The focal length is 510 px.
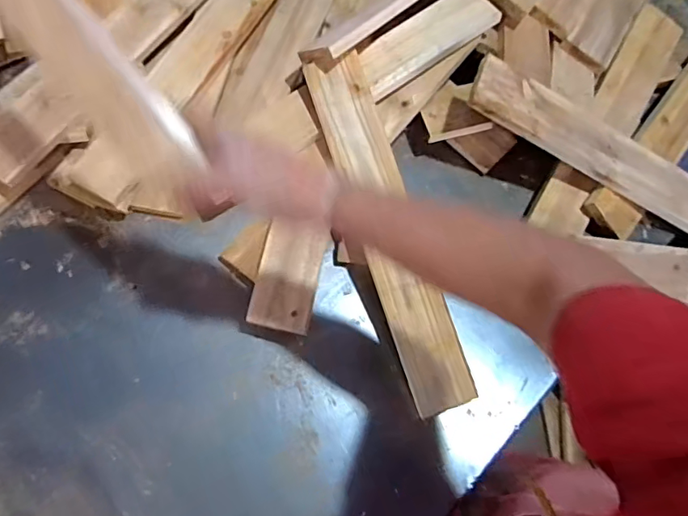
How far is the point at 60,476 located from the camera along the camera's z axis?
0.621 meters

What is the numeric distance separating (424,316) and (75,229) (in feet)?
1.686

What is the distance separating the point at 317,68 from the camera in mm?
707

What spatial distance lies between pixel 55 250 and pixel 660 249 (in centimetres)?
87.6

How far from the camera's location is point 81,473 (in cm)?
62.1

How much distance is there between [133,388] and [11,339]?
0.179 m

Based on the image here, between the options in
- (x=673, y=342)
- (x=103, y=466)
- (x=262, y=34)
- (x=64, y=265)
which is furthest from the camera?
(x=262, y=34)

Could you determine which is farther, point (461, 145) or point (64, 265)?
point (461, 145)

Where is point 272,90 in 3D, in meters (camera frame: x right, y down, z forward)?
(-0.114, -0.269, 0.786)

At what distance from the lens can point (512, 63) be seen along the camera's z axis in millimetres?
798

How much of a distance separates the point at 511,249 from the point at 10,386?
2.058 feet

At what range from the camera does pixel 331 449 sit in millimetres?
662

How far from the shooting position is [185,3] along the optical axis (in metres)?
0.764

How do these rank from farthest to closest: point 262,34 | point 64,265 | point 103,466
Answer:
point 262,34, point 64,265, point 103,466

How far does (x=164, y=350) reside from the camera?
2.234 feet

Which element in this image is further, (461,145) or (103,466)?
(461,145)

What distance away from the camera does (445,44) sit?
0.759 m

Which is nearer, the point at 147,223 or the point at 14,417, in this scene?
the point at 14,417

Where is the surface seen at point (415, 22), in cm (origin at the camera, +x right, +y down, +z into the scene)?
(10.8, -36.3, 75.9)

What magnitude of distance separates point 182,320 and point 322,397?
0.216 metres

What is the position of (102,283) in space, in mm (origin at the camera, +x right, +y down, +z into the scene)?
(-339, 34, 707)

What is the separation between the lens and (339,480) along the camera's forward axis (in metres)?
0.649

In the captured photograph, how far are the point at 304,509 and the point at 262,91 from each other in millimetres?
589
